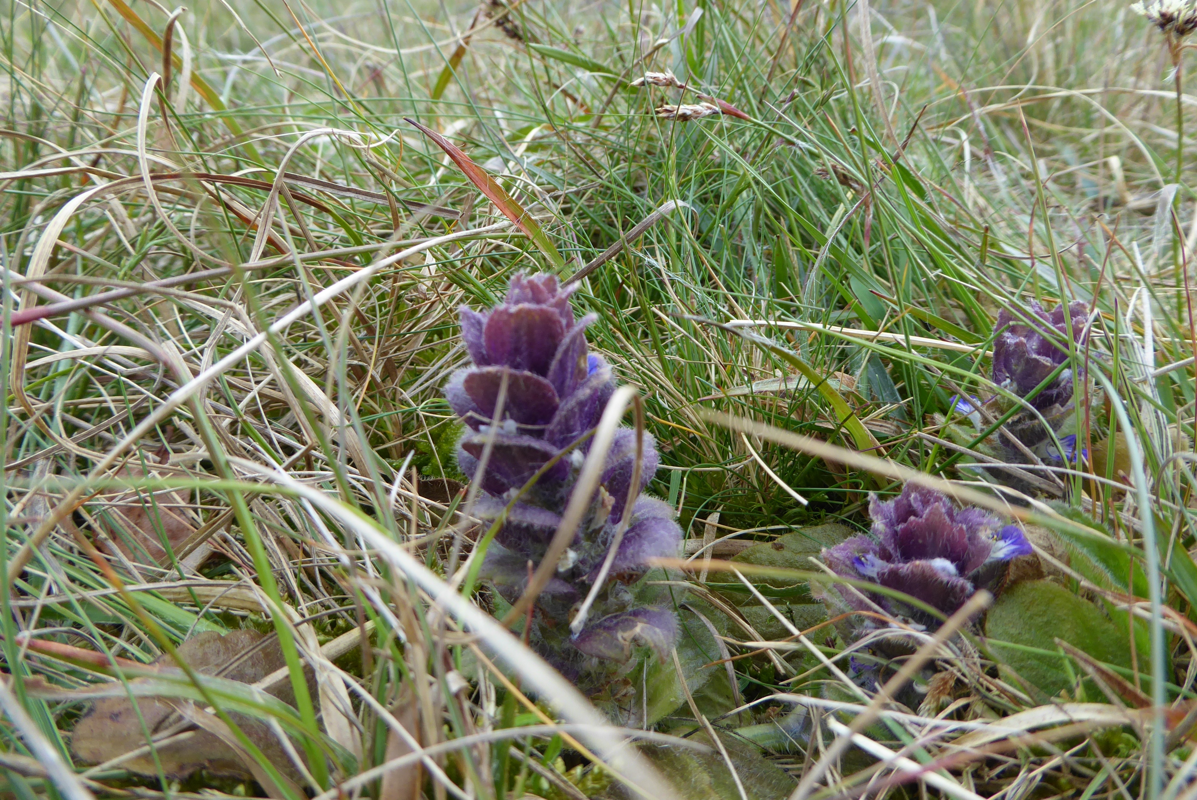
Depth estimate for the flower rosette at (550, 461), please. around 167 mm
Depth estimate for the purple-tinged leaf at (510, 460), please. around 175 mm
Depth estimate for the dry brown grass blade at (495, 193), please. around 258 mm
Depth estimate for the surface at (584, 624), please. around 185 mm
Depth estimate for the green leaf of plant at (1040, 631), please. around 184 mm
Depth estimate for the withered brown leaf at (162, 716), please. around 181 mm
